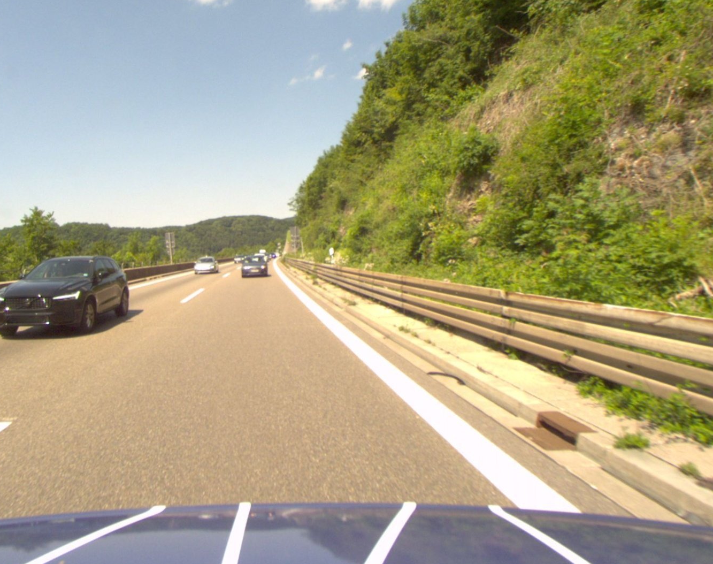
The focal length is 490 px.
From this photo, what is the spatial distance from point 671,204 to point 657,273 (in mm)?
1443

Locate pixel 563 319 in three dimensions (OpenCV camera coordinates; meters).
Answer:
(2.14, 0.40, 6.05)

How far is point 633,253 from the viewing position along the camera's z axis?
794 cm

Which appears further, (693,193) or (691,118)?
(691,118)

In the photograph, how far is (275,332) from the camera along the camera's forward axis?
33.3 feet

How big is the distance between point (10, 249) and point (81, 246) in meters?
11.1

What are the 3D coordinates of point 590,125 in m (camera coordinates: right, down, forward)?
(3.97, -2.82, 9.82)

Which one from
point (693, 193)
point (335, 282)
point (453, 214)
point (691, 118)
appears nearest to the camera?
point (693, 193)

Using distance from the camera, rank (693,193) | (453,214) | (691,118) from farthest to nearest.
(453,214), (691,118), (693,193)

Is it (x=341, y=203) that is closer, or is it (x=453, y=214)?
(x=453, y=214)

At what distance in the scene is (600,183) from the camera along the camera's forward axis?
30.2 ft

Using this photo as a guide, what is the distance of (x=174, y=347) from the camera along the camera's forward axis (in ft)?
27.7

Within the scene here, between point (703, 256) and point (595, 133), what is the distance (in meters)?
3.54

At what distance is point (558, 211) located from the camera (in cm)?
948

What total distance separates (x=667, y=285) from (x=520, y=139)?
711 cm

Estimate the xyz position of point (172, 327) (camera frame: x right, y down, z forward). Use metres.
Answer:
(-4.27, 1.06, 10.50)

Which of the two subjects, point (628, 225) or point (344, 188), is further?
point (344, 188)

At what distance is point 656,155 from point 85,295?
1004cm

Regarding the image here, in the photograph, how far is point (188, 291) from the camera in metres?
20.9

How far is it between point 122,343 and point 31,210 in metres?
27.5

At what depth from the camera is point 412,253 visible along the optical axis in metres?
17.5

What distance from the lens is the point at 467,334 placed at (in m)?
7.51

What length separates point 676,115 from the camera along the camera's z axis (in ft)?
28.3
